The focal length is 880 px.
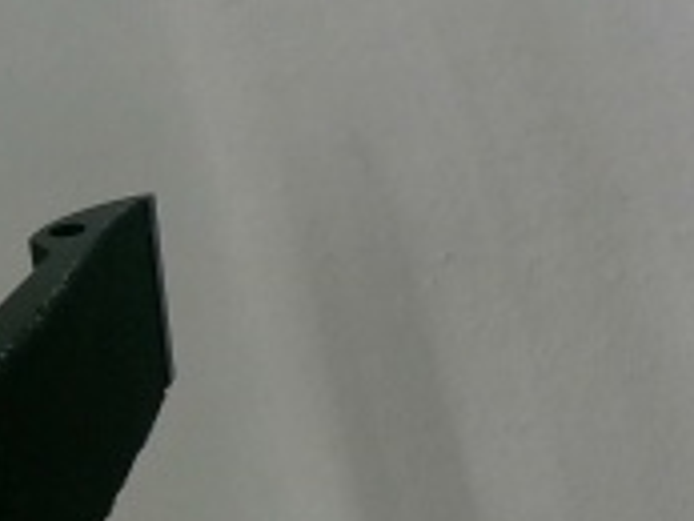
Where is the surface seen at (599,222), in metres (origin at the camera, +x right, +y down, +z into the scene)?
(0.060, -0.009, 0.202)

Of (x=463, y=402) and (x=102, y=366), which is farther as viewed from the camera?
(x=463, y=402)

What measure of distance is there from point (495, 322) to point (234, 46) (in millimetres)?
90

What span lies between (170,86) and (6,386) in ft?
0.485

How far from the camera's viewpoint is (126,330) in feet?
0.300

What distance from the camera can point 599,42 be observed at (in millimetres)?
205

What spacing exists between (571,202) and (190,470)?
0.347 ft

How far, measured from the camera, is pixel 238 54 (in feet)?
0.678

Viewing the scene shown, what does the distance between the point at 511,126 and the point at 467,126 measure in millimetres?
11

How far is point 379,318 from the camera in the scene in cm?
20.1

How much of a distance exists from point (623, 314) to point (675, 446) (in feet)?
0.105

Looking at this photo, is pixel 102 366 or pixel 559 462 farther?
pixel 559 462

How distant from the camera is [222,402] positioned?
201mm

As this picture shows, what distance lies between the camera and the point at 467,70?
0.205m

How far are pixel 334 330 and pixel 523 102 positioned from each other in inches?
2.75

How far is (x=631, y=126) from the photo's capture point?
203 mm

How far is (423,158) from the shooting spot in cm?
20.4

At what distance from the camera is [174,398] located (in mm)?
201

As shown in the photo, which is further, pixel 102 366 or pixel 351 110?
pixel 351 110

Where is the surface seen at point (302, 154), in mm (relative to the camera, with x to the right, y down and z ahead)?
(-10, -25, 204)

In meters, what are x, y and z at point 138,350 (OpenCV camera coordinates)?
(-0.022, 0.009, 0.095)
